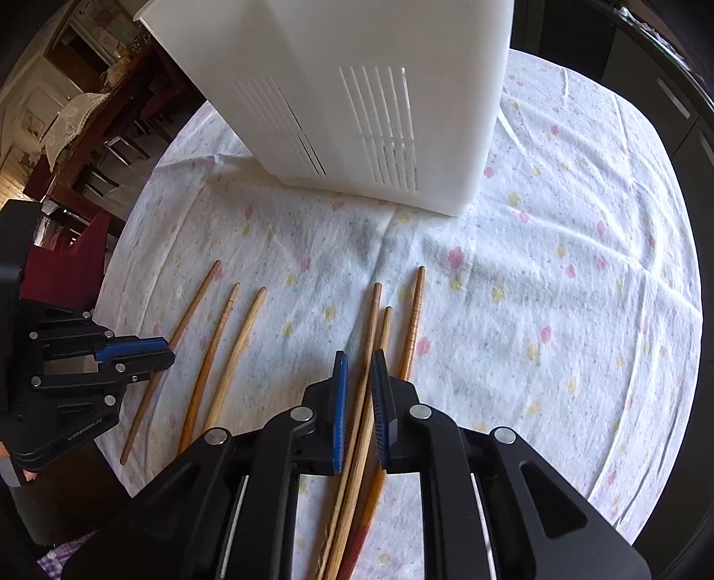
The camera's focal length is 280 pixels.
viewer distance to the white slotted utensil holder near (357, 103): 8.5 centimeters.
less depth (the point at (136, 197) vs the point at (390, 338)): The point at (390, 338).
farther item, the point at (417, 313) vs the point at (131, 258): The point at (131, 258).
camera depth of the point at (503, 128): 15.6 centimeters.
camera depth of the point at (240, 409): 14.8 centimeters.
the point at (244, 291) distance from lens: 16.7 centimeters.
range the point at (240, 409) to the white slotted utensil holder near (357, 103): 17.1 centimeters.
